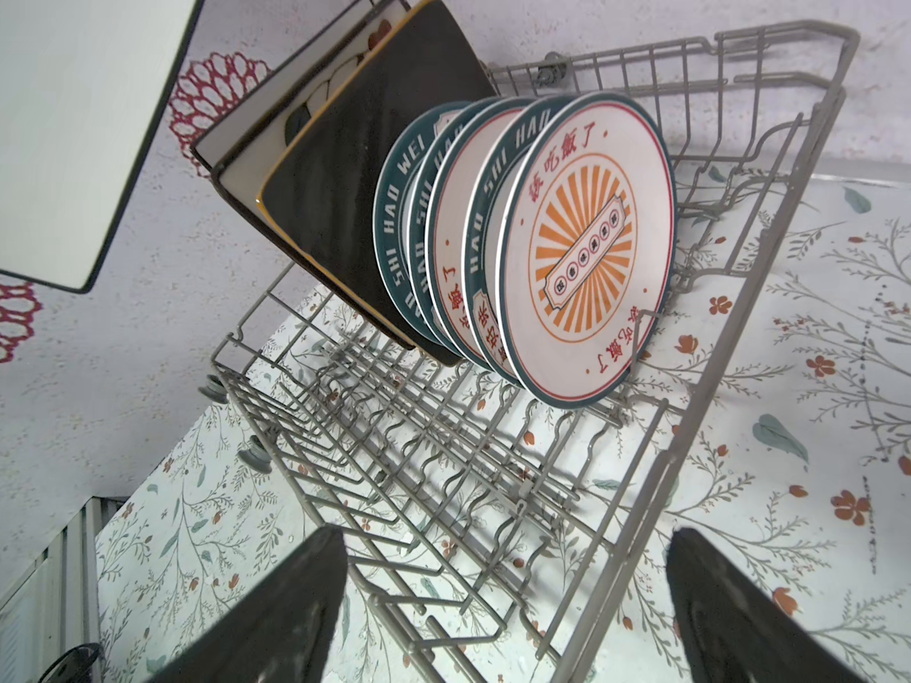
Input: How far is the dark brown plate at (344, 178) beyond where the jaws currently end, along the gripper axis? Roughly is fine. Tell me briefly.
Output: Close to 22 cm.
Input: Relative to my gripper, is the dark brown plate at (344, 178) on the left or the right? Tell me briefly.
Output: The answer is left.
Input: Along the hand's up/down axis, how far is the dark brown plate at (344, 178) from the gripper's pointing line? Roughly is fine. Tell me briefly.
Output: Around 6 cm up, I think.
